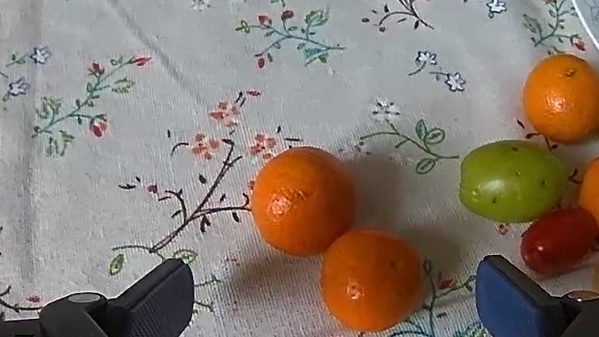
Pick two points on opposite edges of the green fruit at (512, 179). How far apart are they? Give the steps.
Actual span ≈ 2.7 cm
Edges: (512, 140), (512, 222)
Span in pixels = 222 − 140 = 82 px
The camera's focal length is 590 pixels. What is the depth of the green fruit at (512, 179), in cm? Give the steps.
Distance = focal length × actual span ÷ span in pixels = 590 × 2.7 ÷ 82 = 19.4 cm
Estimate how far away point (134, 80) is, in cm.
21.6
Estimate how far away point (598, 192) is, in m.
0.18
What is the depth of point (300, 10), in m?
0.24
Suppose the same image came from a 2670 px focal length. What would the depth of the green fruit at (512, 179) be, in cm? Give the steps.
Distance = focal length × actual span ÷ span in pixels = 2670 × 2.7 ÷ 82 = 87.9 cm
